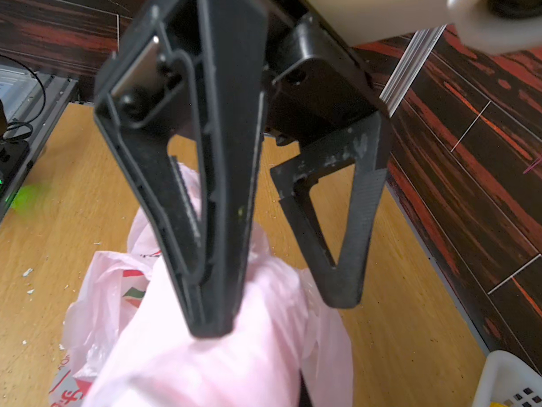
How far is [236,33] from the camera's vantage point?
0.254 feet

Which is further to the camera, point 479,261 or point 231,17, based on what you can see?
point 479,261

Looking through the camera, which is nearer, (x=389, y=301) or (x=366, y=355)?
(x=366, y=355)

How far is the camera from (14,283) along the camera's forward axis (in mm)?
350

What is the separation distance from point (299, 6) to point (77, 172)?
0.49 metres

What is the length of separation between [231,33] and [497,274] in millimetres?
599

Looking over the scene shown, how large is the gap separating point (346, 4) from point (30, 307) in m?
0.42

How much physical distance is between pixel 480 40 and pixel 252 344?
0.317 feet

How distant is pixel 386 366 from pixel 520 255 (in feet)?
0.89

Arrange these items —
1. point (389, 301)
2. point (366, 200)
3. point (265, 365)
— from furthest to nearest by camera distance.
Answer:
point (389, 301) > point (366, 200) > point (265, 365)

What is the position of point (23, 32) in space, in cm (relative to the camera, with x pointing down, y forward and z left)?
(-30.4, 54.5, 47.0)

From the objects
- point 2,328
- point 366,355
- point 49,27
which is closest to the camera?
point 2,328

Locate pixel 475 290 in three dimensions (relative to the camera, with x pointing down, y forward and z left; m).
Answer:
(0.143, 0.543, -0.365)

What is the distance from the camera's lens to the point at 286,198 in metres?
0.15

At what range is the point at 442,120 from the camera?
2.045 feet

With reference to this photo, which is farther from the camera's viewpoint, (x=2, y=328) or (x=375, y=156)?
(x=2, y=328)

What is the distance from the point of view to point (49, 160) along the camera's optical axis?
475mm

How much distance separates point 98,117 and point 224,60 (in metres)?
0.06

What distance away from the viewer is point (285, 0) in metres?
0.10

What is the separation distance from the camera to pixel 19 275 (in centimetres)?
35.7

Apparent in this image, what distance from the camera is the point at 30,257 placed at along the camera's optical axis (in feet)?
1.23

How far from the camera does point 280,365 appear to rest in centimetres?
7.9

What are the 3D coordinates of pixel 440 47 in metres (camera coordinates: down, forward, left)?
(-0.326, 0.642, -0.376)
